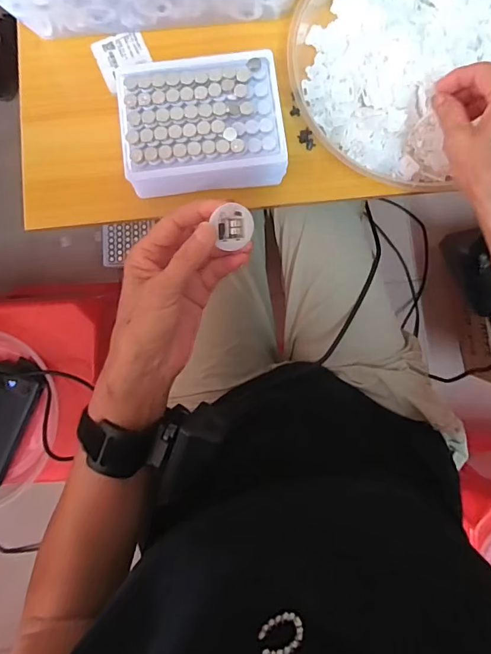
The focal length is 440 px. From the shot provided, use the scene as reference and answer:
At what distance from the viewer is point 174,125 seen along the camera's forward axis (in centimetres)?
32.9

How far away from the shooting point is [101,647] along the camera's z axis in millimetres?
244

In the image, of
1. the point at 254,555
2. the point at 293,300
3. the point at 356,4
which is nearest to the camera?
the point at 254,555

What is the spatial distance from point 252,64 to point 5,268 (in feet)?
2.35

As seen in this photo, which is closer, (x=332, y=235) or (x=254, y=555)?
(x=254, y=555)

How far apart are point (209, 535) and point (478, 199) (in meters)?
0.28

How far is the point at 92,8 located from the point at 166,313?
0.924ft

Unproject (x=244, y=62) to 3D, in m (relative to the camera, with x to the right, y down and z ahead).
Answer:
(0.000, -0.219, 0.326)

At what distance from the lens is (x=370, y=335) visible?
1.581ft

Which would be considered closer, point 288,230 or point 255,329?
point 288,230

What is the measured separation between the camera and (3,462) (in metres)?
0.62

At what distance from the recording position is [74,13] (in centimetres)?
34.4

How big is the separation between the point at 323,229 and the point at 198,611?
13.47 inches

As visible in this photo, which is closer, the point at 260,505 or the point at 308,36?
the point at 260,505

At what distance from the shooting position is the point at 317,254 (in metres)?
0.47

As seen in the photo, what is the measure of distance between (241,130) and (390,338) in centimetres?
27.9

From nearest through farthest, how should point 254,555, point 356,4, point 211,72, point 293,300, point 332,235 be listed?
1. point 254,555
2. point 211,72
3. point 356,4
4. point 332,235
5. point 293,300

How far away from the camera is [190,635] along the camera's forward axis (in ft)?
0.76

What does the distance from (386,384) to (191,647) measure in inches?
11.94

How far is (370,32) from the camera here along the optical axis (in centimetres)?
35.5

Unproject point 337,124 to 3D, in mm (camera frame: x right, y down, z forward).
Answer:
(83, -184, 367)

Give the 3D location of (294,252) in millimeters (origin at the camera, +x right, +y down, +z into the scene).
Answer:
(55, -87, 482)

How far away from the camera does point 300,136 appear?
38.6 cm
